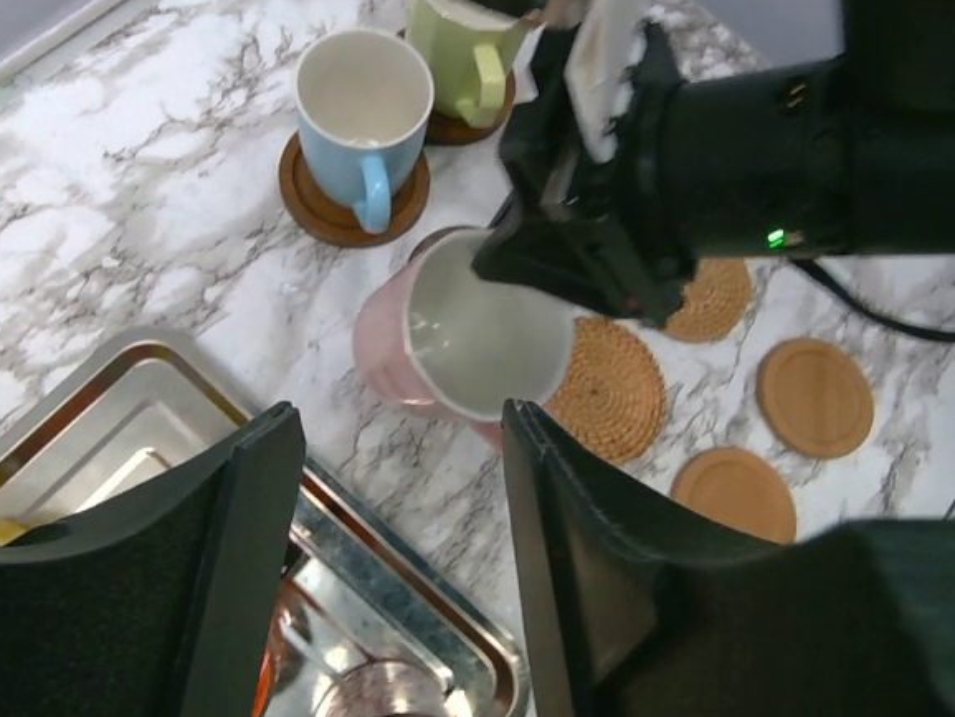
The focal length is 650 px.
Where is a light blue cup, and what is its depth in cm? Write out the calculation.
Location: (362, 81)
Edge pixels: (337, 201), (377, 32)
Size in the image = sqrt((377 - 337)^2 + (201 - 32)^2) = 174 px
Physical size ≈ 10.8 cm
Depth = focal length * physical size / size in the image = 650 * 10.8 / 174 = 40.3 cm
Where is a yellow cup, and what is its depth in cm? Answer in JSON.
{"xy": [468, 43], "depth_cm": 39.9}
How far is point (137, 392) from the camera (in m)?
0.418
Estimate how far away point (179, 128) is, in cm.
47.6
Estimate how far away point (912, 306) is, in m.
0.514
